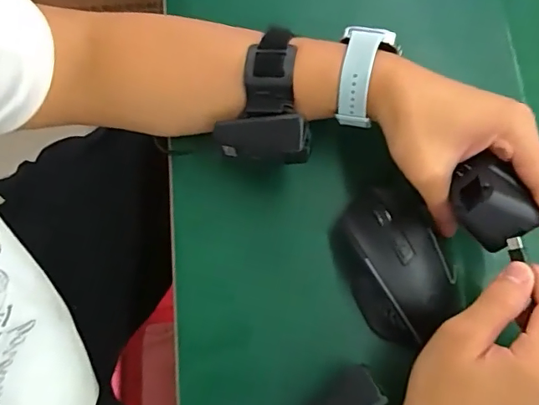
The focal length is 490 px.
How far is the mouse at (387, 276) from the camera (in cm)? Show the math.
Edges: (358, 195), (428, 339)
Actual span ≈ 11.7 cm
Span in pixels = sqrt((428 - 358)^2 + (339 - 195)^2) = 160 px
Distance from the camera = focal length * actual span / span in pixels = 490 * 11.7 / 160 = 35.8 cm
